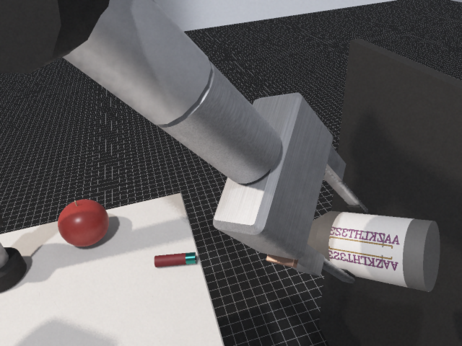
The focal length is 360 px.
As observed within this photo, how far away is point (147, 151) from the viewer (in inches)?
87.21

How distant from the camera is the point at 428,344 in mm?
639

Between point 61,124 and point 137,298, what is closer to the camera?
point 137,298

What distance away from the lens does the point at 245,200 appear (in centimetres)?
21.2

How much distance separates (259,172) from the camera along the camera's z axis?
0.205 m

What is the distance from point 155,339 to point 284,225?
34.6 cm

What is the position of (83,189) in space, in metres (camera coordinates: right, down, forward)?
(-0.794, 0.091, 1.933)

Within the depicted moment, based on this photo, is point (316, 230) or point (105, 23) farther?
point (316, 230)

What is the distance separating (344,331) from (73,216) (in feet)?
2.588

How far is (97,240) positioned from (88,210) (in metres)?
0.056

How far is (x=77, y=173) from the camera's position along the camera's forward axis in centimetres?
207.3

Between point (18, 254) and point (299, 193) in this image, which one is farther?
point (18, 254)

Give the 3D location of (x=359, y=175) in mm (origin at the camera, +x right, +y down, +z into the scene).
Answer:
(264, 5, 740)

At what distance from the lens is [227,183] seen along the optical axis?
0.745 ft

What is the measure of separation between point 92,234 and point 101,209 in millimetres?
45

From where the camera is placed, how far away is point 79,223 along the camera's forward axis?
1.908 ft

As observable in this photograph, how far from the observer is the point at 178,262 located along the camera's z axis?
565 millimetres

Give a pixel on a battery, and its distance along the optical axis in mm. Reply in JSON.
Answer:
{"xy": [175, 259], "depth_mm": 565}
